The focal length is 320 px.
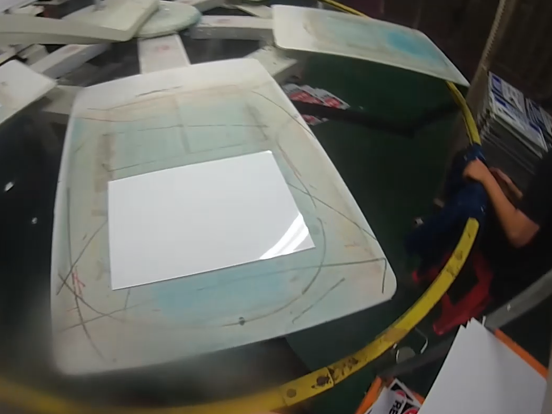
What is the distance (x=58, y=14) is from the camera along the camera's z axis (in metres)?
1.389

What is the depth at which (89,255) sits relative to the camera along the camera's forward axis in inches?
19.79

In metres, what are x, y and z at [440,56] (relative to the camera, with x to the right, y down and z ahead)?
(0.813, -0.709, 1.278)

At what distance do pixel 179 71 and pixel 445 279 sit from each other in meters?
0.959

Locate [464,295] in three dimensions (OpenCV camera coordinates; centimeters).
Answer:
(83.9, 35.9, 120.1)

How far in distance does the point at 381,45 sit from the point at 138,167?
114.3cm

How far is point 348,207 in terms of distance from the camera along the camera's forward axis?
626 millimetres

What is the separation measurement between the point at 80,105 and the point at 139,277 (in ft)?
2.054

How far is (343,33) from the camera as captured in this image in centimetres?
126.8

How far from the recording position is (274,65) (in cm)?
109.1

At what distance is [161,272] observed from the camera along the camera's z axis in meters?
0.489

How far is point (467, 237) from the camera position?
83.4 centimetres

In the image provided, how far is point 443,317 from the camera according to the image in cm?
130.8

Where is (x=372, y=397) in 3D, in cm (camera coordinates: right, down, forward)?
(39.9, 70.0, 103.5)

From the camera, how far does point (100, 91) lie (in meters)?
0.833

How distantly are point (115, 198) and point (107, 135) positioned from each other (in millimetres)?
229
